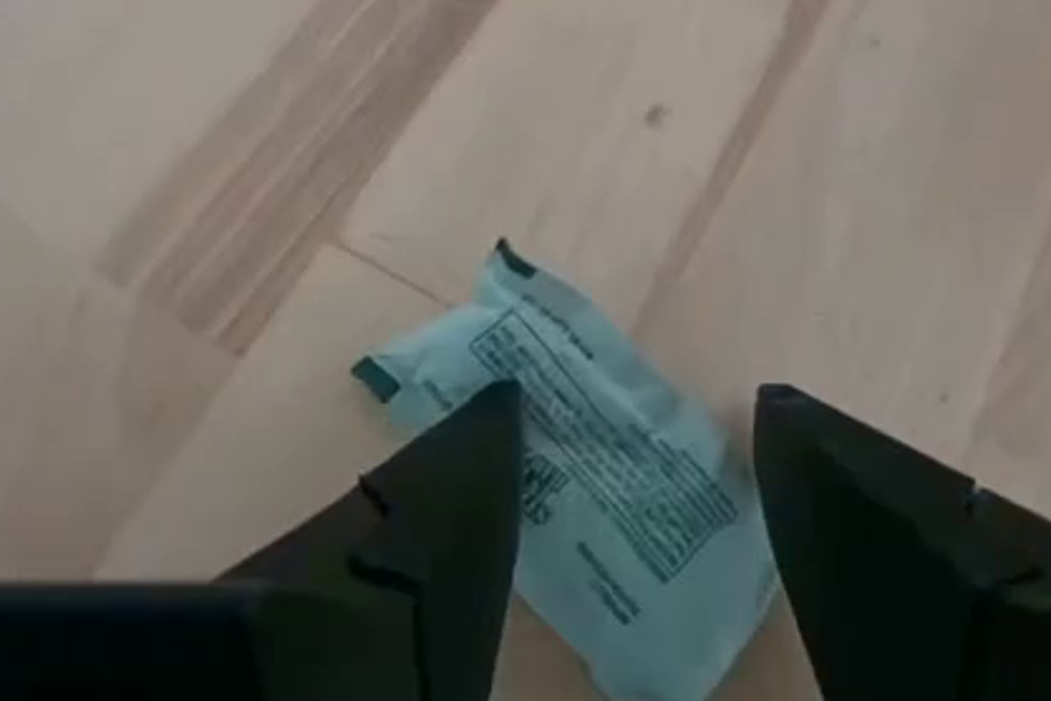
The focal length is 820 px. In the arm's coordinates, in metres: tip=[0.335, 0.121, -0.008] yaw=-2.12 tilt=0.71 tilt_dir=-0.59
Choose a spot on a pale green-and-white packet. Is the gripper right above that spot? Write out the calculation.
Pale green-and-white packet: at (591, 480)
Spot straight below the gripper: (634, 414)
Offset right in the image ≈ -0.006 m
Offset up in the image ≈ -0.009 m
Image right, in the arm's axes = (cos(yaw), sin(yaw)) = (cos(-2.12), sin(-2.12)) = (-0.522, -0.853)
Image up, in the arm's axes = (-sin(yaw), cos(yaw)) = (0.853, -0.522)
Move = offset right × image right + offset up × image up = -0.006 × (-0.522, -0.853) + (-0.009) × (0.853, -0.522) = (-0.005, 0.010) m
Target = tip + move = (0.335, 0.121) + (-0.005, 0.010) = (0.330, 0.131) m
Length of the move = √((-0.005)² + 0.010²) = 0.011 m
Lined up (within 0.02 m)? 0.011 < 0.02, so yes
